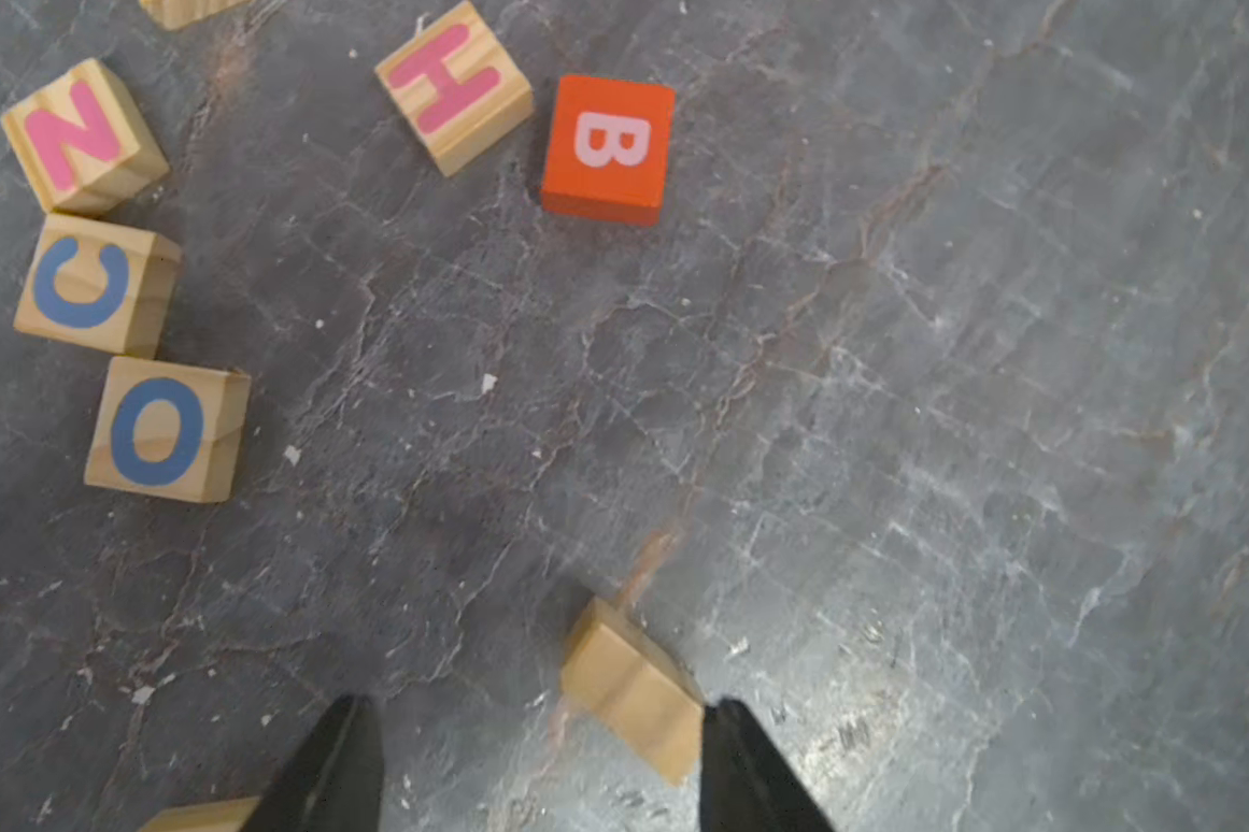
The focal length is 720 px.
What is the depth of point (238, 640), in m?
0.178
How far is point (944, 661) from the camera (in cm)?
16.7
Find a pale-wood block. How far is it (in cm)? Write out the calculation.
Location: (81, 134)
Edge pixels: (26, 174), (138, 112)
Span in the image = √((138 - 26)² + (174 - 112)²) = 128 px
Actual span ≈ 3.2 cm
Depth = focal length × actual span / span in the image = 720 × 3.2 / 128 = 18.0 cm
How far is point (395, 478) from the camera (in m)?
0.182
